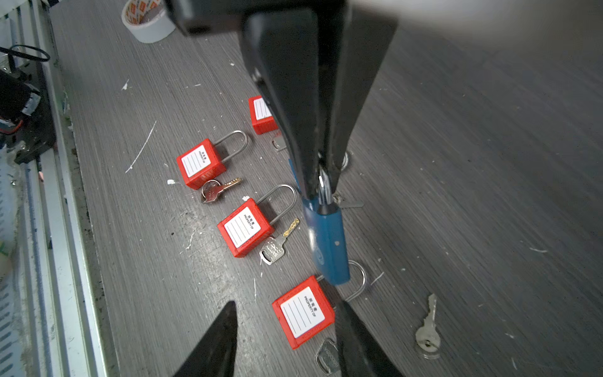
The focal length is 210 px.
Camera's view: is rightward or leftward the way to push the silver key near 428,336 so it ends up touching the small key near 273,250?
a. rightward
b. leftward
b
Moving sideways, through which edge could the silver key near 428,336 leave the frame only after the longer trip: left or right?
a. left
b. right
a
